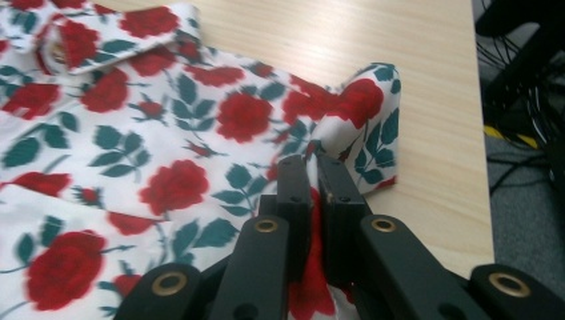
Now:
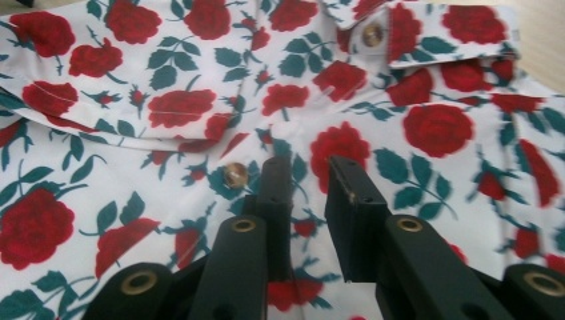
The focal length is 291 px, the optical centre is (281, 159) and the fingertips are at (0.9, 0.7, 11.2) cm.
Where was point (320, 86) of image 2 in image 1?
[10, 110]
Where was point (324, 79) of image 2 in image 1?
[14, 103]
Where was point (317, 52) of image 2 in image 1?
[17, 82]
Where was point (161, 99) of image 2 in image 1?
out of view
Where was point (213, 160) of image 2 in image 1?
out of view
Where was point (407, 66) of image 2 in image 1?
[90, 69]
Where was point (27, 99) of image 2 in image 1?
out of view
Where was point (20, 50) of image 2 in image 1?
out of view
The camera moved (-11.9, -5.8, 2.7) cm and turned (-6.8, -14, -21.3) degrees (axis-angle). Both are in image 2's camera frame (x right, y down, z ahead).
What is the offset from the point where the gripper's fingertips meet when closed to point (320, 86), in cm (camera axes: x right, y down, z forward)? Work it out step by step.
Match in image 1: (10, 110)
Lens distortion: small
Corrected for the turn = (10, 110) rotated by (6.8, 14, 21.3) degrees = (146, 12)
Shift in x = 146 - 320 = -174 px
Pixels from centre = 146 - 281 = -135 px
Depth = (focal length * move right - pixels from centre * move ahead) / shift = (291 * (-11.9) - (-135) * 2.7) / (-174) = (-3462.9 - (-364.5)) / (-174) = -3098.4 / (-174) = 17.8 cm
Right of the camera = (x - centre x) * depth / focal length = (320 - 281) * 17.8 / 291 = 2.4 cm
Down from the camera = (y - centre y) * depth / focal length = (86 - 159) * 17.8 / 291 = -4.5 cm
From the fingertips = (right, down, depth) - fingertips = (2.4, -4.5, 17.8) - (0.9, 0.7, 11.2) = (1.5, -5.2, 6.6) cm
Would closing now pinch that exact spot? no
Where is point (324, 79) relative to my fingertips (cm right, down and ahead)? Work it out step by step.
Match in image 1: (14, 103)
Lens distortion: small
Corrected for the turn = (14, 103) rotated by (6.8, 14, 21.3) degrees = (151, 7)
Shift in x = 151 - 324 = -173 px
Pixels from centre = 151 - 281 = -130 px
Depth = (focal length * move right - pixels from centre * move ahead) / shift = (291 * (-11.9) - (-130) * 2.7) / (-173) = (-3462.9 - (-351)) / (-173) = -3111.9 / (-173) = 18.0 cm
Right of the camera = (x - centre x) * depth / focal length = (324 - 281) * 18.0 / 291 = 2.7 cm
Down from the camera = (y - centre y) * depth / focal length = (79 - 159) * 18.0 / 291 = -4.9 cm
From the fingertips = (right, down, depth) - fingertips = (2.7, -4.9, 18.0) - (0.9, 0.7, 11.2) = (1.8, -5.6, 6.8) cm
Would closing now pinch that exact spot? no
